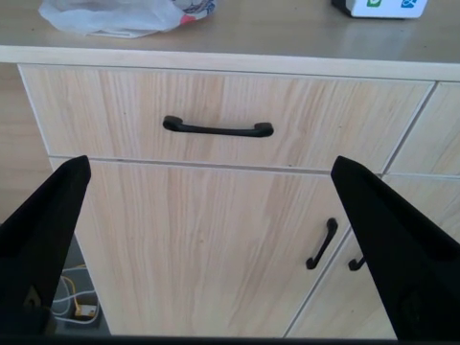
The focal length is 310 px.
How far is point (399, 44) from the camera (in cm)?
34.6
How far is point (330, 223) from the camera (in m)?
0.48
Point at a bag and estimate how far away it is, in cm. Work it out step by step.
Pixel: (119, 18)
Edges: (46, 19), (197, 19)
Span in pixels = 197 - 46 = 151 px
Actual span ≈ 16.8 cm
Depth = focal length × actual span / span in pixels = 310 × 16.8 / 151 = 34.5 cm
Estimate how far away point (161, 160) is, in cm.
42.0
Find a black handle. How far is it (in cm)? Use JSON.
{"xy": [262, 130], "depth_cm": 36.1}
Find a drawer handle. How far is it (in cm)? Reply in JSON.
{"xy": [356, 264], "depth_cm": 54.7}
